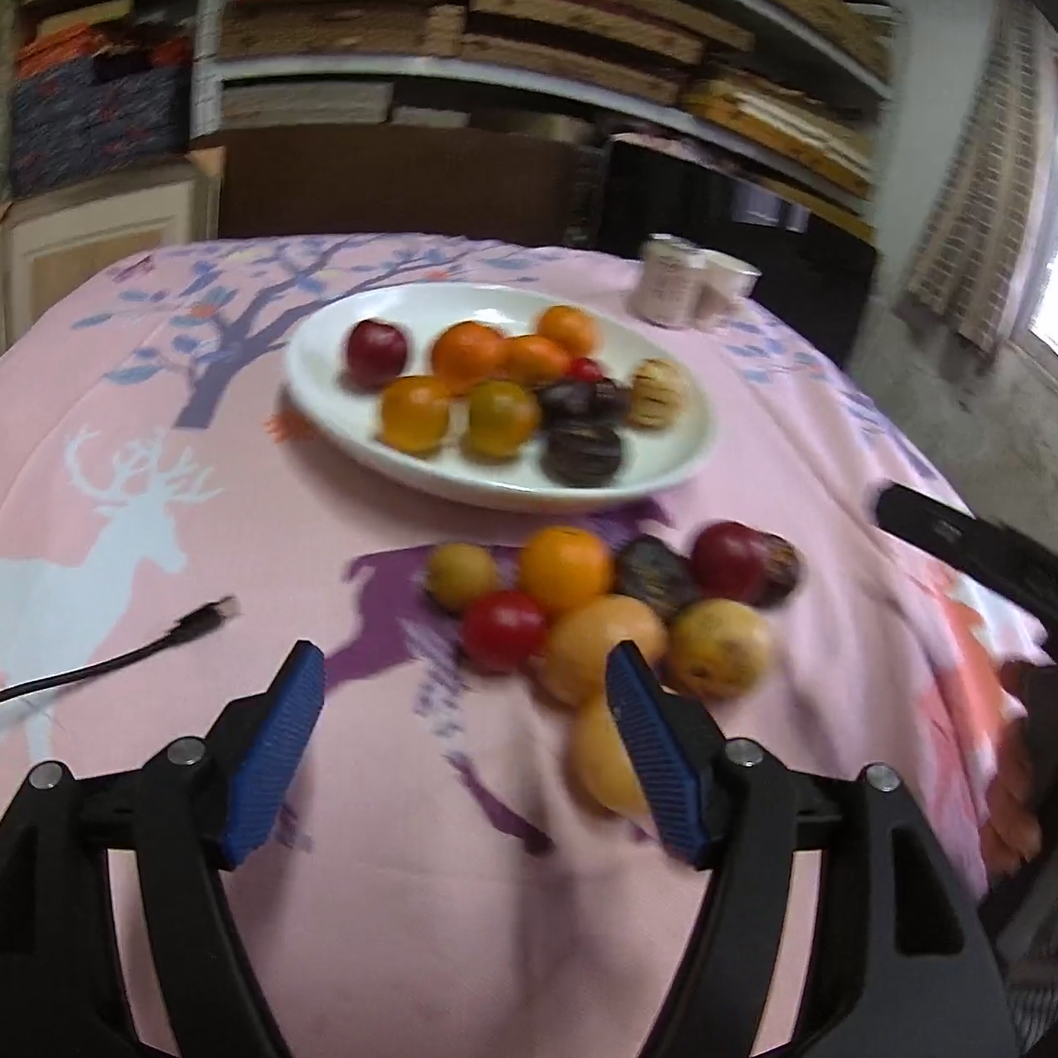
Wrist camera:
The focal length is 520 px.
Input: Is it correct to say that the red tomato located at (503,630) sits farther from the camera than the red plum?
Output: no
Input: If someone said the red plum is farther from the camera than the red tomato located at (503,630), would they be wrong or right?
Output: right
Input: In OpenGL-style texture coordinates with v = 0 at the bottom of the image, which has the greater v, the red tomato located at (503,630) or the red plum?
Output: the red plum
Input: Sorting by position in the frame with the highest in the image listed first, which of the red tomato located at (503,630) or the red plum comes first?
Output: the red plum
